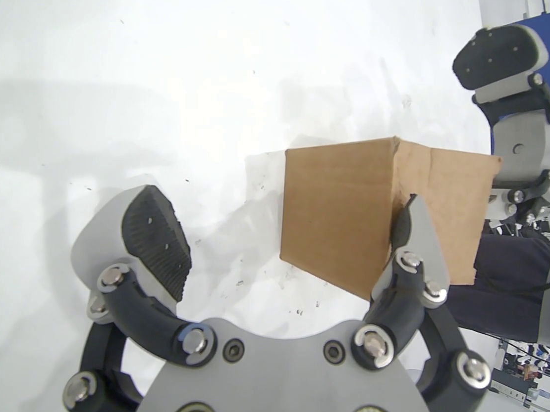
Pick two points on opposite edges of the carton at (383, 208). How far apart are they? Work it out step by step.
Physical size ≈ 8.0 cm
Opposite edges: (366, 300), (397, 137)
Size in pixels = √((397 - 366)² + (300 - 137)²) = 166 px
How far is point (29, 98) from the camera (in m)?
0.087
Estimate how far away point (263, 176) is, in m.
0.160
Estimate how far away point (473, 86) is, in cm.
18.5
